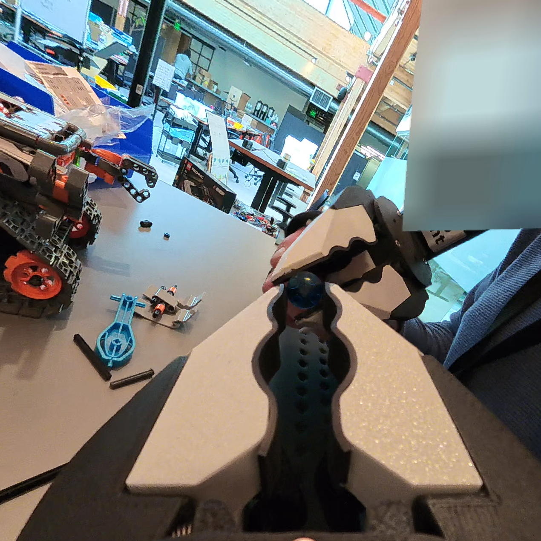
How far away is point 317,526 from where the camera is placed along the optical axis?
0.577 feet

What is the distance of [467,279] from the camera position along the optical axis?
324.7cm

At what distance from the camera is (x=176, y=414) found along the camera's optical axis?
2.98 inches

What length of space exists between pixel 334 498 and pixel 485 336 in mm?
182

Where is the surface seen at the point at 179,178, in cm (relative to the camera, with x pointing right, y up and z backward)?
(-50.1, 49.8, -210.7)

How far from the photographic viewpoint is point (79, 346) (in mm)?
258

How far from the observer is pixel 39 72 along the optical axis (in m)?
0.615

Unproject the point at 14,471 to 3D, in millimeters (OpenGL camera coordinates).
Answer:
(-125, -99, -169)

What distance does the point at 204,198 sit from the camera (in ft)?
6.417

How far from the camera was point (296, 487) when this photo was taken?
195 millimetres

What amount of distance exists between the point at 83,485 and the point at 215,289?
0.370m

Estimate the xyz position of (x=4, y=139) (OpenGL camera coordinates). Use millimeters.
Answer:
(-163, 77, -248)

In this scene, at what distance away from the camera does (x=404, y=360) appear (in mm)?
87

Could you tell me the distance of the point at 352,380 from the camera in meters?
0.081

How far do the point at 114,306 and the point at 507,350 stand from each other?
33.4 cm
